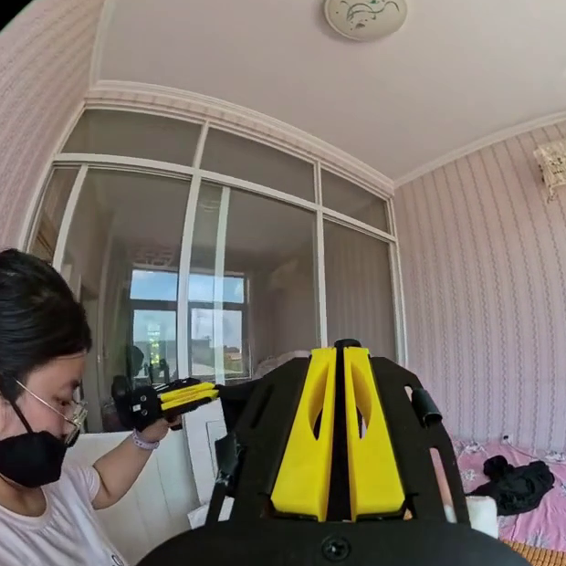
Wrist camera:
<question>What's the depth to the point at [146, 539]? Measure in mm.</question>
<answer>Approx. 995 millimetres.</answer>
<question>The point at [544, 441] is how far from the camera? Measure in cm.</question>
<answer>Approx. 100.4 centimetres.</answer>
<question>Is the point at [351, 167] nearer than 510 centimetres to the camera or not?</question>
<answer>Yes.</answer>
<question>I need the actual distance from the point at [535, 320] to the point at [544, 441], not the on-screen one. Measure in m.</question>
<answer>Approx. 1.000 metres.</answer>
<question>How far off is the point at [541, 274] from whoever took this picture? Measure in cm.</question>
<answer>Approx. 135.7 centimetres.</answer>
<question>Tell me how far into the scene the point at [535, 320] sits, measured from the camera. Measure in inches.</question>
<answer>Approx. 52.9 inches.</answer>
